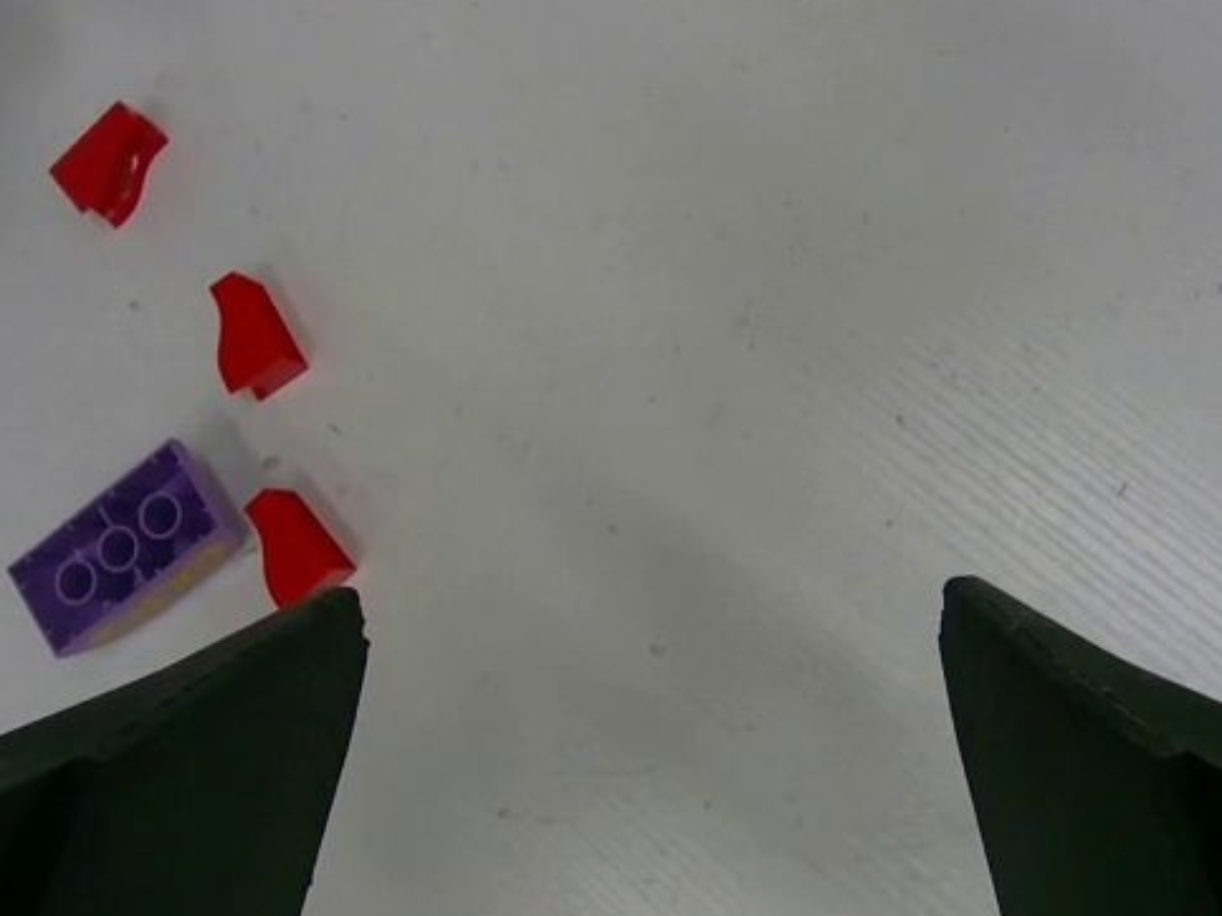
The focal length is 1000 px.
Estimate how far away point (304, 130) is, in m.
0.307
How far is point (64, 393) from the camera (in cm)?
31.2
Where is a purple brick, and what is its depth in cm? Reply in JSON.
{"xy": [160, 530], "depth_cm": 28.2}
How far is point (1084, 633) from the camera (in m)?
0.258
